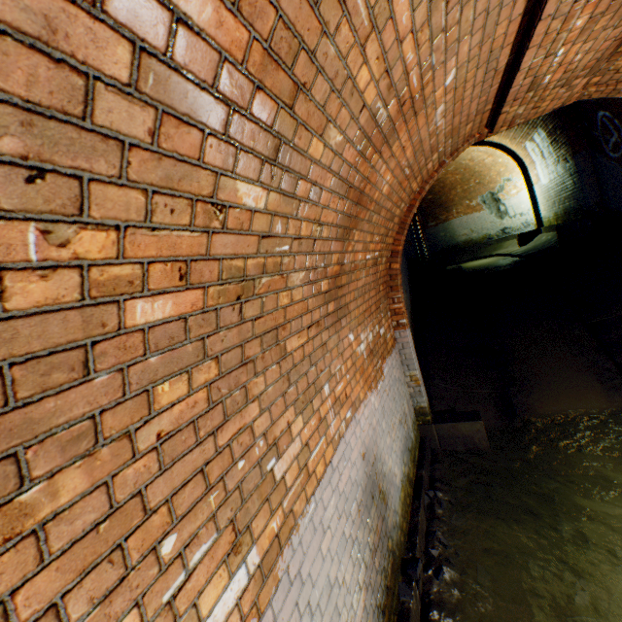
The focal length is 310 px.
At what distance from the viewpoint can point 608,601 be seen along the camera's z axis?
9.36ft

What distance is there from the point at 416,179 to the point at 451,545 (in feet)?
13.9

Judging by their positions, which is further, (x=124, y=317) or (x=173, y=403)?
(x=173, y=403)

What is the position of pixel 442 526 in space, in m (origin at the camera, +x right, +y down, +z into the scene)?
(1.53, 2.50, 3.62)

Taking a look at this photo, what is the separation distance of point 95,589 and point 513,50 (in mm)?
3834

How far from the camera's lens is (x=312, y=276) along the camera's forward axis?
6.48 feet

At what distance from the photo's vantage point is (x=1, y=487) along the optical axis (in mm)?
616

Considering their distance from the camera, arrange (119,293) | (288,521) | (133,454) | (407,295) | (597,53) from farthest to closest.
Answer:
1. (407,295)
2. (597,53)
3. (288,521)
4. (133,454)
5. (119,293)

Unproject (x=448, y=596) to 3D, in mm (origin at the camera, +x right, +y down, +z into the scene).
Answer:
(1283, 2660, 2900)

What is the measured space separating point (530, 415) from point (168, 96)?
6.40 m

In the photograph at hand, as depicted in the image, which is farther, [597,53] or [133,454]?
[597,53]

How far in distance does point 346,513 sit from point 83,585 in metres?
1.79

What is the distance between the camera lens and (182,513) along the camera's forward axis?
3.35ft

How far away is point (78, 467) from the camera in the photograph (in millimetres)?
746

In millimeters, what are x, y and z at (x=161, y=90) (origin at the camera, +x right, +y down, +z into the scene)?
(-343, -506, 715)

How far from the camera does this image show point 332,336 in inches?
96.6

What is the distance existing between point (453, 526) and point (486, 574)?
0.55m

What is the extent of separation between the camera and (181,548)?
1004 millimetres

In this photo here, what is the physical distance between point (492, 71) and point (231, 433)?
3375 mm

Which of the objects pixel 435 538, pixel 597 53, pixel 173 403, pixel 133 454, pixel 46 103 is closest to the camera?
pixel 46 103

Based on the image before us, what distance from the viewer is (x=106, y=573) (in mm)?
796

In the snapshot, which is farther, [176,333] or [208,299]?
[208,299]

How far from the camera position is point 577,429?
474cm
